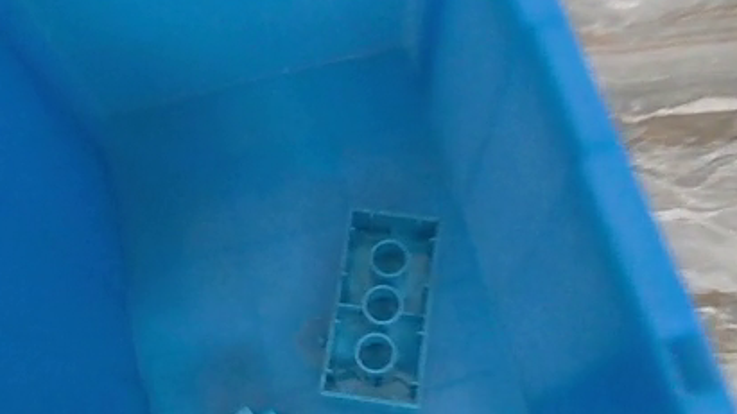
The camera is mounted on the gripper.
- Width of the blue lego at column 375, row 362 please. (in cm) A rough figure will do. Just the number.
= 3
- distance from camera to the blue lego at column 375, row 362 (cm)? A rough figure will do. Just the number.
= 23
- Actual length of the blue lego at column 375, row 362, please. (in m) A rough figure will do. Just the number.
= 0.06
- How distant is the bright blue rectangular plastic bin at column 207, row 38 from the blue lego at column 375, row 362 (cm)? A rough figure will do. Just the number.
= 13
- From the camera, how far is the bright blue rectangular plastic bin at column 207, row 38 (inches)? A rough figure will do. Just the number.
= 10
